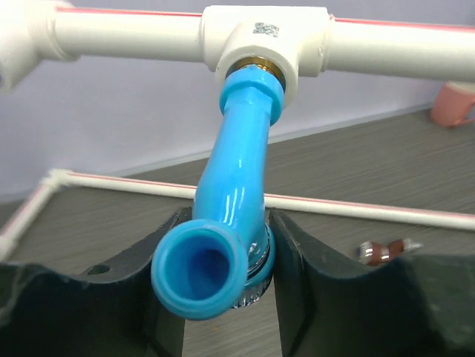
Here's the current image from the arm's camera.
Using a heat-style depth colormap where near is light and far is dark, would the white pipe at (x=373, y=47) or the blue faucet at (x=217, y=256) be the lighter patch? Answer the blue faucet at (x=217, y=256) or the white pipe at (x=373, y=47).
The blue faucet.

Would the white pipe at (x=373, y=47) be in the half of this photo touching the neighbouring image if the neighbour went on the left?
No.

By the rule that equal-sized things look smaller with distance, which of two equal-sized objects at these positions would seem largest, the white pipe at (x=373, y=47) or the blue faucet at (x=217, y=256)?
The blue faucet.

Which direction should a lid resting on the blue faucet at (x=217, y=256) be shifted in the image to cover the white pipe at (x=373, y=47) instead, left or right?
Right.

